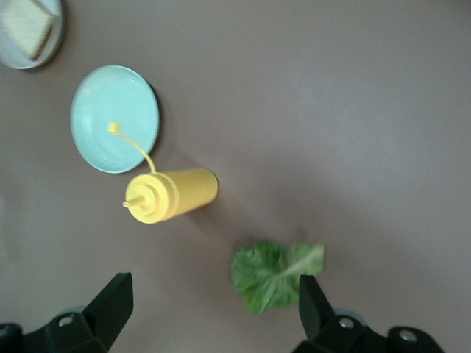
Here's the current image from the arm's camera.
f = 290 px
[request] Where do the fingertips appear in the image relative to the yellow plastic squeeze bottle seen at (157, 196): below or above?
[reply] below
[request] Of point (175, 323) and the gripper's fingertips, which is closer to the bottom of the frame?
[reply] point (175, 323)
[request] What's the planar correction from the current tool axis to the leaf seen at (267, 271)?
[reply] 62 millimetres to the right, 124 millimetres down
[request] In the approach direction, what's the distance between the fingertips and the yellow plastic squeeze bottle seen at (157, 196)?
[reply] around 183 millimetres
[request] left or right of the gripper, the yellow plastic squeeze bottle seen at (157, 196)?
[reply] left
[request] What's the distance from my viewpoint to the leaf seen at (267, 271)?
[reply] around 455 millimetres
